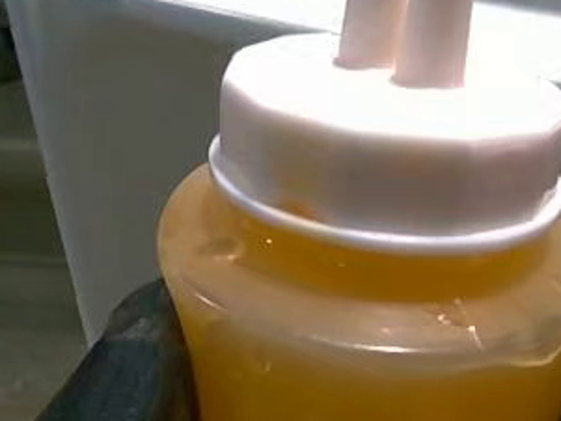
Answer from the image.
The camera's distance to point (457, 408) comes out to 0.06 m.
Point (291, 269) is at a depth of 0.07 m.
Along the camera's viewing axis, point (461, 384) is 0.06 m out.
Point (306, 349) lies at roughly 0.06 m from the camera.
From where the picture was taken, point (315, 353) is about 0.06 m away.
Relative to the camera, point (446, 354) sits at a depth of 0.06 m.
